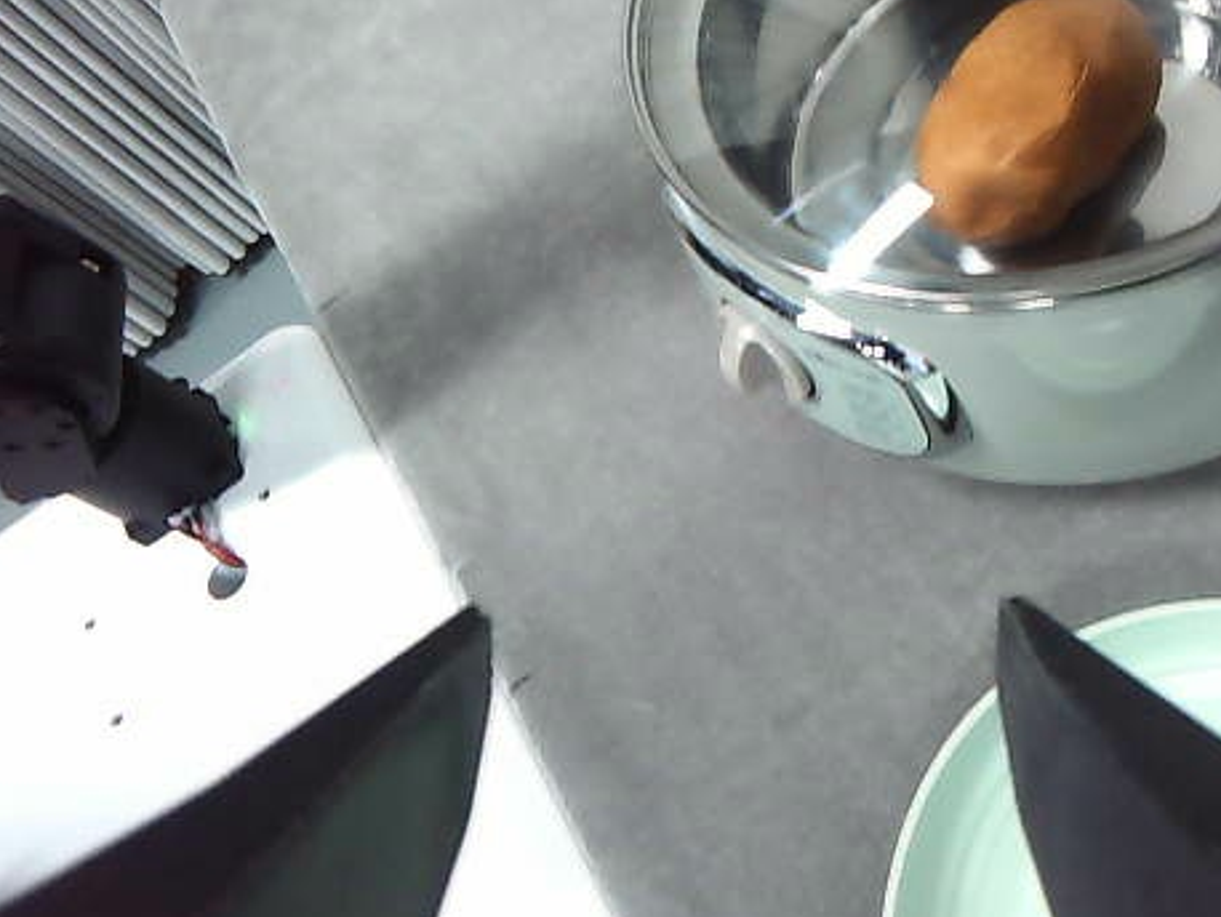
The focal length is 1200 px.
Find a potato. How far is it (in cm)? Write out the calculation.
Position in the image: (1041, 110)
Edge pixels: (931, 219), (1140, 10)
Size in pixels = √((1140 − 931)² + (219 − 10)²) = 296 px
True size ≈ 9.1 cm
Distance = focal length × true size / size in pixels = 1200 × 9.1 / 296 = 36.9 cm
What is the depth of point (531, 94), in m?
0.587
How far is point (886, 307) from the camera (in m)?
0.314
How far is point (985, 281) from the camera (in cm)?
30.3
